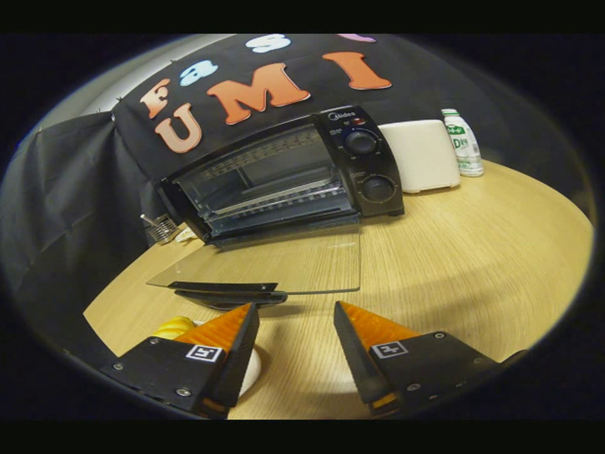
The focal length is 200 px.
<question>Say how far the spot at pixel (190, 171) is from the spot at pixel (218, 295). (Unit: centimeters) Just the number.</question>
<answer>24.9</answer>
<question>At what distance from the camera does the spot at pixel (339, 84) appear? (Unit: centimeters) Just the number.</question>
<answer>52.1</answer>
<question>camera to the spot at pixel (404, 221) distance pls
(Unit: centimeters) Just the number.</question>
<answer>24.9</answer>
